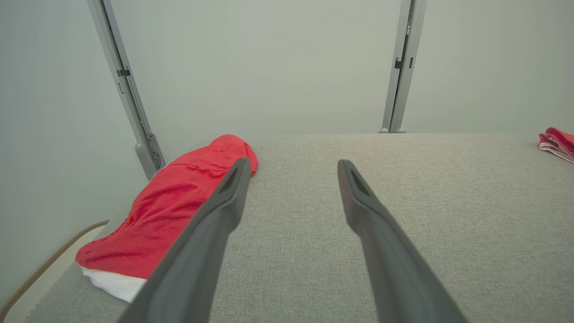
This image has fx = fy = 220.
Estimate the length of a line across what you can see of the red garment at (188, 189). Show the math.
True size: about 25.5 cm
Edges: (106, 271), (240, 139)
Size in pixels = sqrt((240 - 106)^2 + (271 - 139)^2) = 188 px
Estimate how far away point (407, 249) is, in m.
0.061
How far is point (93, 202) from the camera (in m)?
0.599
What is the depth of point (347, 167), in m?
0.098
